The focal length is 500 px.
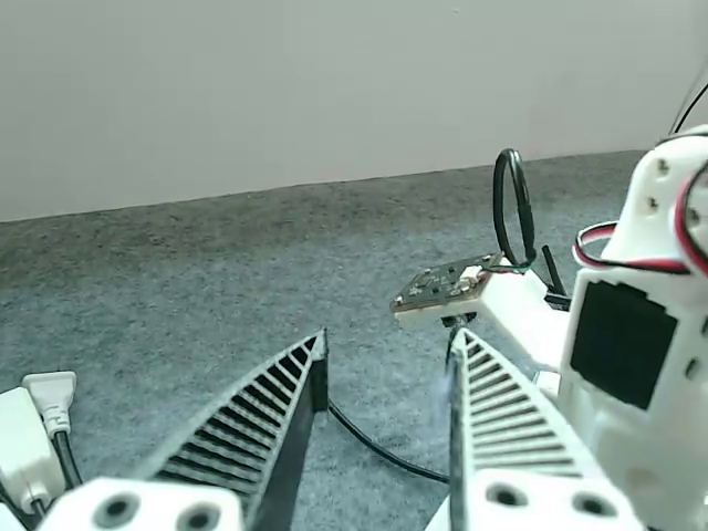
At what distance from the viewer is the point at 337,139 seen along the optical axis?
1.576 ft

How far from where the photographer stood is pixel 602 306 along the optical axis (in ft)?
0.415

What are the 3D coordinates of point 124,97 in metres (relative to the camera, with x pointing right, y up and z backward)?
(-0.180, 0.133, -0.392)

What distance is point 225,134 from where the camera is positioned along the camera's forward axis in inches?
17.22

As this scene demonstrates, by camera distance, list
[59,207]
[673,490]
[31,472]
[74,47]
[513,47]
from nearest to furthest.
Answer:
[673,490], [31,472], [74,47], [59,207], [513,47]

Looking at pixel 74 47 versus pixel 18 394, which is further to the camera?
pixel 74 47

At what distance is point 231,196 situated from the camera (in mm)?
459

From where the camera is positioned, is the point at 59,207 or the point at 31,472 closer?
the point at 31,472

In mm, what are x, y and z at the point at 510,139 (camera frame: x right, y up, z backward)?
(172, 141, -552)

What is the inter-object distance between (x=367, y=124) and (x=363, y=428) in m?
0.316

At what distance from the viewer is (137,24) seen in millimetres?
369

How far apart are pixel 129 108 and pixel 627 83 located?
0.522 metres

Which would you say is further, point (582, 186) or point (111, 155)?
point (582, 186)

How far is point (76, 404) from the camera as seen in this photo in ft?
0.852

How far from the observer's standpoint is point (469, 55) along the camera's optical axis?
0.478 m

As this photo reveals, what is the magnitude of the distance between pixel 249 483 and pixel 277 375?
0.033 metres

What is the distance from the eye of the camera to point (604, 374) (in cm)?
13.2

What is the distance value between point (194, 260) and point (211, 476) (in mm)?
305

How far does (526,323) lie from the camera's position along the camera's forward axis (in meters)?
0.174

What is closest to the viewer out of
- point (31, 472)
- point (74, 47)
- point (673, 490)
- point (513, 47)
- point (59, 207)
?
point (673, 490)

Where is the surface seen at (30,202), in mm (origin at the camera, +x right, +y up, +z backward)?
(-264, 53, -409)

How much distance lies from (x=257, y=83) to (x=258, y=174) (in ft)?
0.270

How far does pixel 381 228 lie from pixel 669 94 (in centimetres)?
43.0
